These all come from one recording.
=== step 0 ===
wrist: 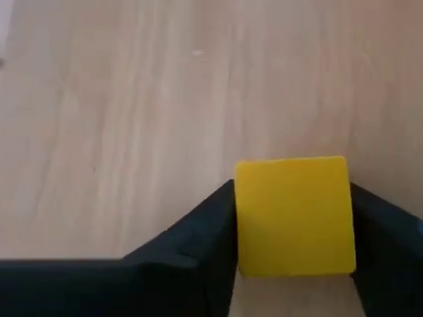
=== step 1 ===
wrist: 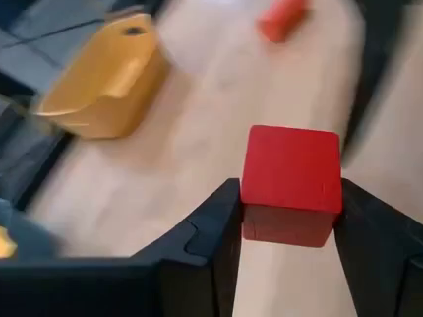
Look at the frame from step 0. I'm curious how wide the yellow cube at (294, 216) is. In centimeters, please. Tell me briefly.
A gripper closing on the yellow cube at (294, 216) needs an opening of about 3.0cm.
